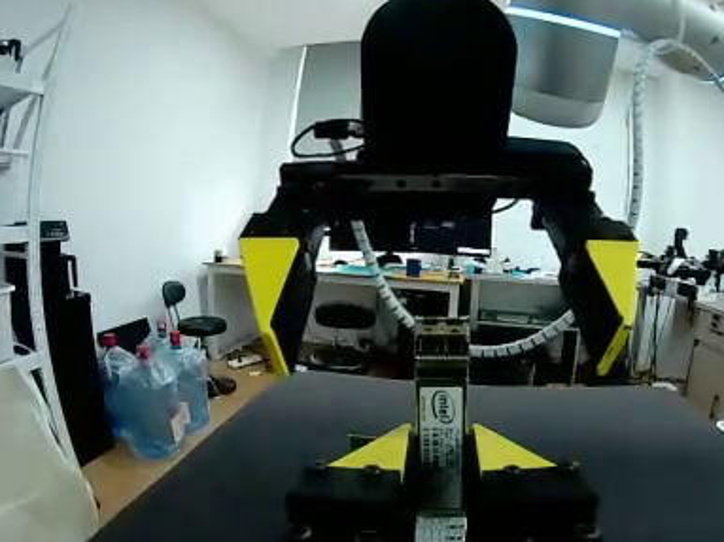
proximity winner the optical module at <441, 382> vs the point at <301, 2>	the optical module at <441, 382>
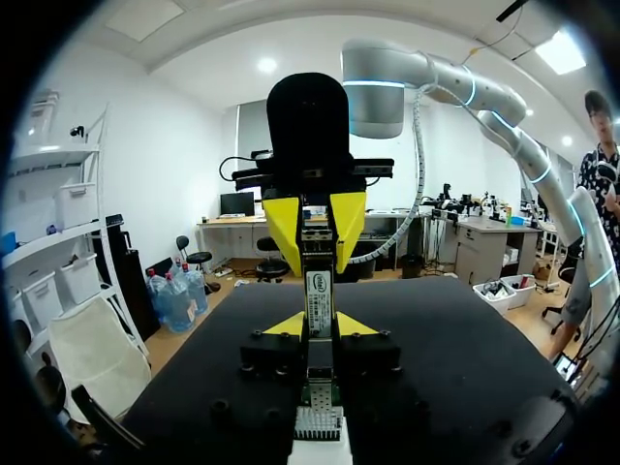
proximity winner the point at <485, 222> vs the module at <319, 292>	the module at <319, 292>
